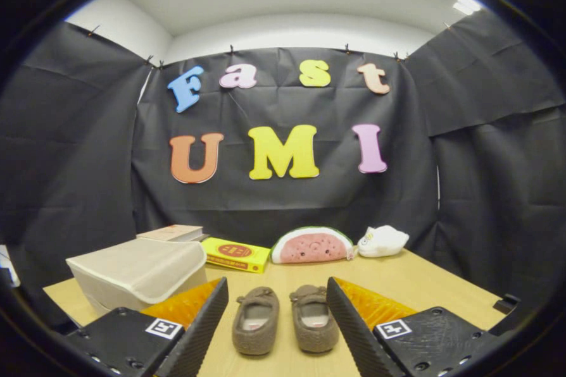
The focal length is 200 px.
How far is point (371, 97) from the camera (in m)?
1.05
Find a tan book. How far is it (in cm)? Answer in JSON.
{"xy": [171, 233], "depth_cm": 70.4}
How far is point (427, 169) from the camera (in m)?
0.96
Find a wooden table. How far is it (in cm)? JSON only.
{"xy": [418, 286], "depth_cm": 40.3}
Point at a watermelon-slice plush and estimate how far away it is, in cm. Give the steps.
Location: (312, 246)
Endpoints: (273, 246), (352, 242)
Span in pixels = sqrt((352 - 273)^2 + (246 - 242)^2) = 79 px
Actual span ≈ 29.0 cm
Distance = focal length * actual span / span in pixels = 200 * 29.0 / 79 = 73.4 cm
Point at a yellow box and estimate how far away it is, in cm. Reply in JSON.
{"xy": [235, 253], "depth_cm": 67.0}
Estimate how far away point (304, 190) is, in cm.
103.8
